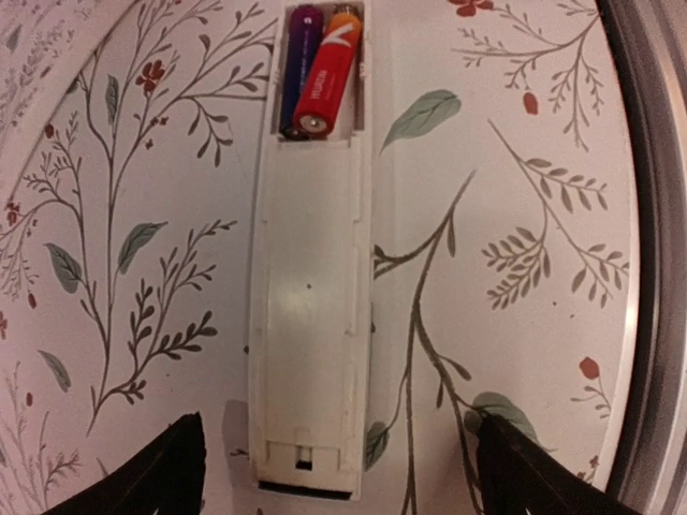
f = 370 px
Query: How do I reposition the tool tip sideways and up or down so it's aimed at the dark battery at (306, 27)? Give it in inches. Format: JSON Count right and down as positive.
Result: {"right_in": -0.4, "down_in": -4.2}
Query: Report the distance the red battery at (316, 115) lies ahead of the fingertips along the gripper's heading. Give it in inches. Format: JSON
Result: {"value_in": 1.0}
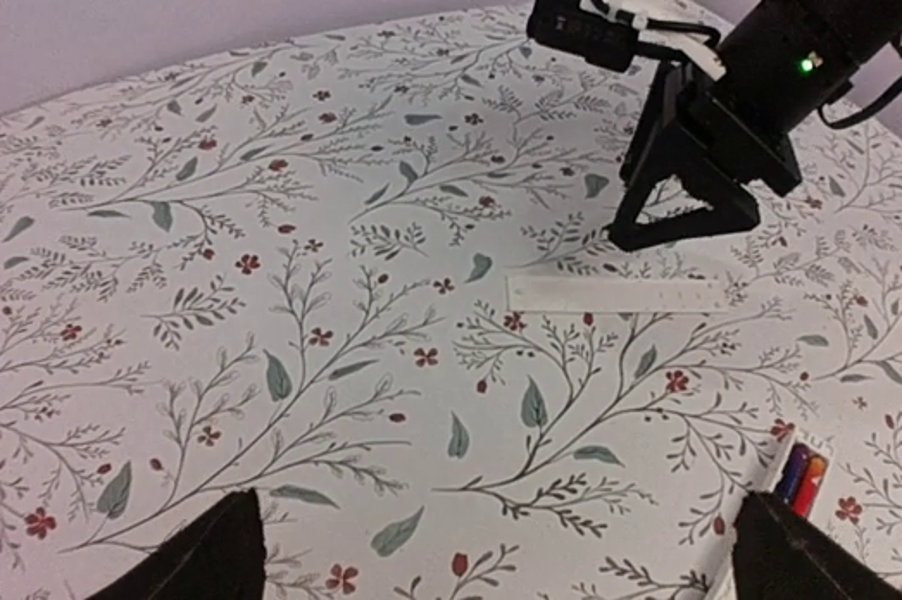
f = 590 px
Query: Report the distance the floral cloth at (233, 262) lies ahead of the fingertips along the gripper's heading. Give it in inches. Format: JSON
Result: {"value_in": 9.9}
